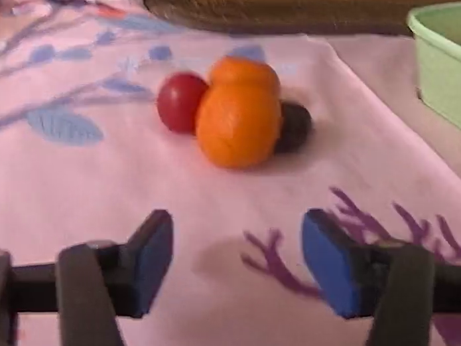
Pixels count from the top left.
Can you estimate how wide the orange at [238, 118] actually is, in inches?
1.4 inches.

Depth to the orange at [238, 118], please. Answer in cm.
20.6 centimeters.

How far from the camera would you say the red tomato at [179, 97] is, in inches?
9.2 inches.

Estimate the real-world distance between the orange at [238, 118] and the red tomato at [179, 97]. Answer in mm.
40 millimeters.

